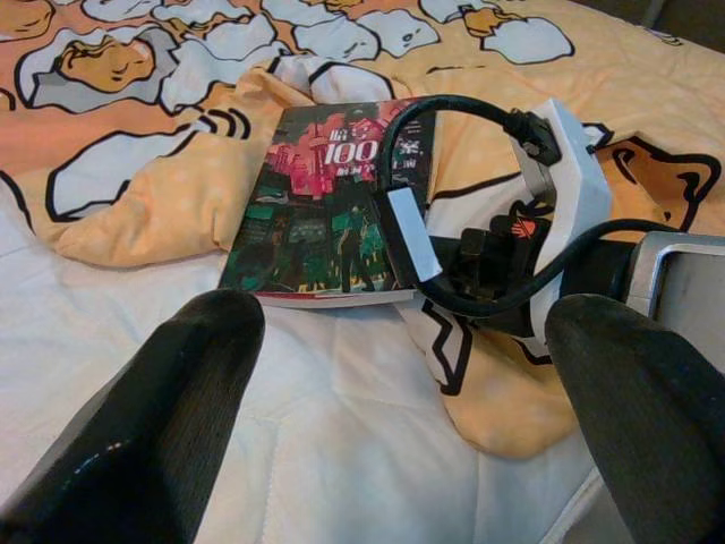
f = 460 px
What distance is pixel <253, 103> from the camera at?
406 mm.
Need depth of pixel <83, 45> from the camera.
532 mm.
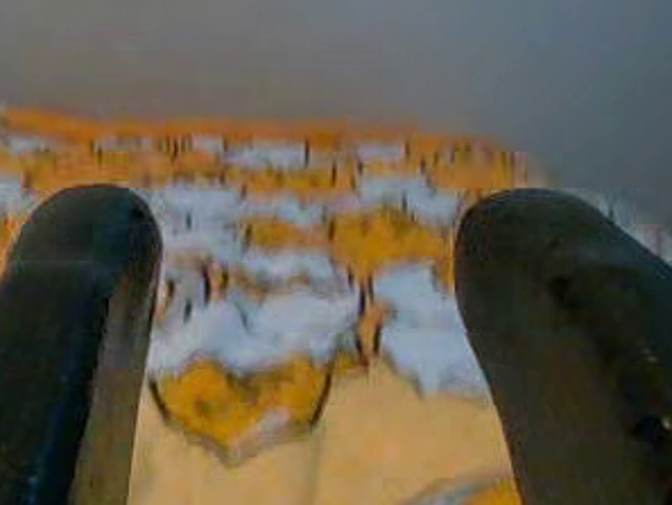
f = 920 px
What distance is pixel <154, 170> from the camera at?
1115 mm.
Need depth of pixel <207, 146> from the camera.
1245 mm.
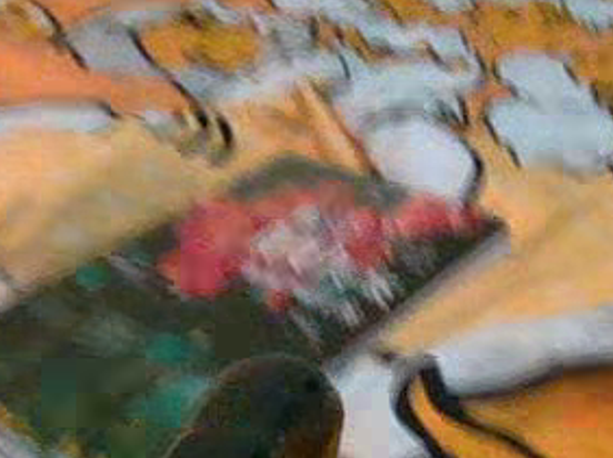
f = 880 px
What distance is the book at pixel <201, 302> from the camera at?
358 mm.
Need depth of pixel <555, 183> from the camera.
538 mm.
